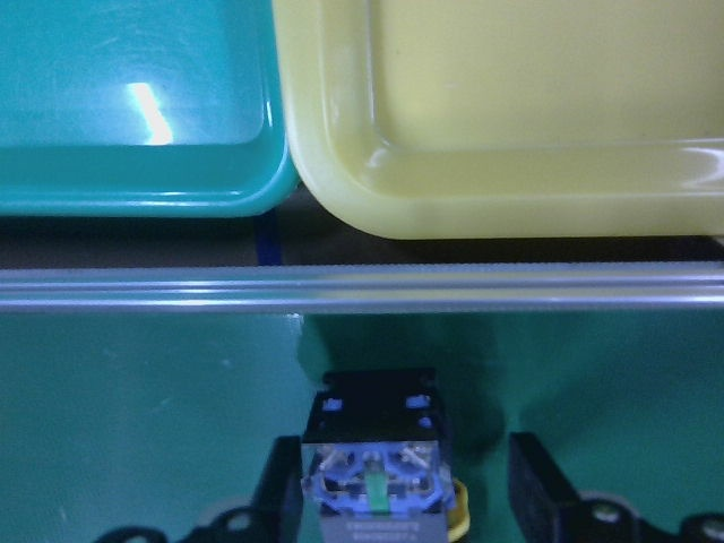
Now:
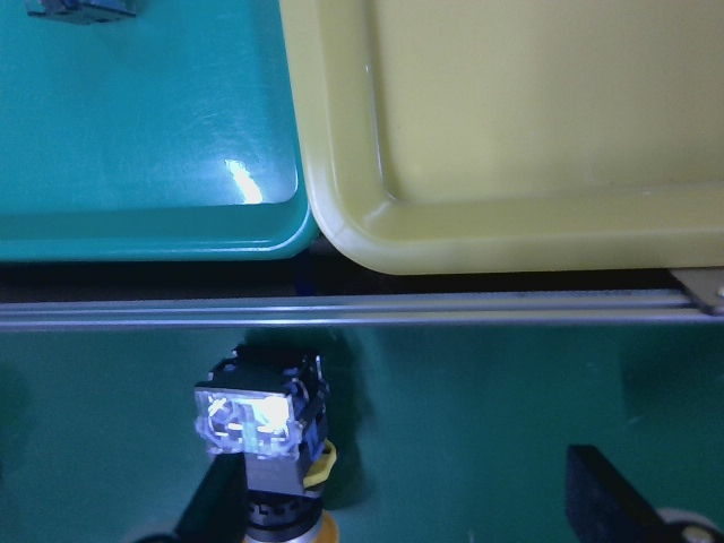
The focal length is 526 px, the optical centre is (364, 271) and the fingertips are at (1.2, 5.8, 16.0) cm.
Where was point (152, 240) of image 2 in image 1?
[68, 188]
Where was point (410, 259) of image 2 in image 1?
[413, 221]
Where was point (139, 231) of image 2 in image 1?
[49, 176]
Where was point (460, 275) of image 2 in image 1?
[471, 240]
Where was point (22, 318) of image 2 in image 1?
out of view
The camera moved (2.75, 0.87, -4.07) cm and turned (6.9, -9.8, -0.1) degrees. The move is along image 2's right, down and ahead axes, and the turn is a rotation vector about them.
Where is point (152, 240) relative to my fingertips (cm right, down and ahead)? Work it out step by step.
In image 1: (68, 188)
Lens distortion: small
With the camera's turn undone = (68, 188) rotated by (-6.9, 9.8, 0.1) degrees = (180, 256)
Shift in x = 180 − 152 = 28 px
Pixels from centre = 180 − 364 = -184 px
Depth = (focal length × move right − pixels from centre × move ahead) / shift = (526 × 2.75 − (-184) × (-4.07)) / 28 = (1446.5 − 748.88) / 28 = 697.62 / 28 = 24.9 cm
Right of the camera = (x − centre x) × depth / focal length = (152 − 364) × 24.9 / 526 = -10.0 cm
Down from the camera = (y − centre y) × depth / focal length = (240 − 271) × 24.9 / 526 = -1.5 cm
Offset = (right, down, depth) − fingertips = (-10.0, -1.5, 24.9) − (1.2, 5.8, 16.0) = (-11.2, -7.3, 8.9) cm
Would closing now pinch that exact spot? no
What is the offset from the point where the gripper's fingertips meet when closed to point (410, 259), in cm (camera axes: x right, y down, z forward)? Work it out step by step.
In image 1: (413, 221)
Lens distortion: small
With the camera's turn undone = (413, 221) rotated by (-6.9, 9.8, 0.1) degrees = (506, 284)
Shift in x = 506 − 410 = 96 px
Pixels from centre = 506 − 364 = 142 px
Depth = (focal length × move right − pixels from centre × move ahead) / shift = (526 × 2.75 − 142 × (-4.07)) / 96 = (1446.5 − (-577.94)) / 96 = 2024.44 / 96 = 21.1 cm
Right of the camera = (x − centre x) × depth / focal length = (410 − 364) × 21.1 / 526 = 1.8 cm
Down from the camera = (y − centre y) × depth / focal length = (259 − 271) × 21.1 / 526 = -0.5 cm
Offset = (right, down, depth) − fingertips = (1.8, -0.5, 21.1) − (1.2, 5.8, 16.0) = (0.6, -6.3, 5.1) cm
Would closing now pinch that exact spot? no
